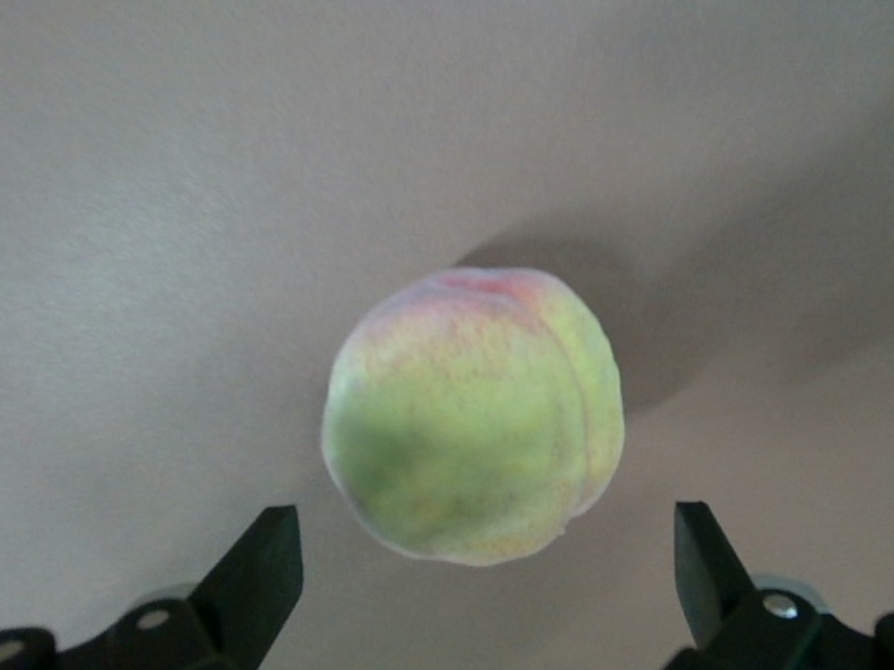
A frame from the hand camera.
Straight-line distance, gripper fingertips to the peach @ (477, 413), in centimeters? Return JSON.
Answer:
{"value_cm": 4.1}
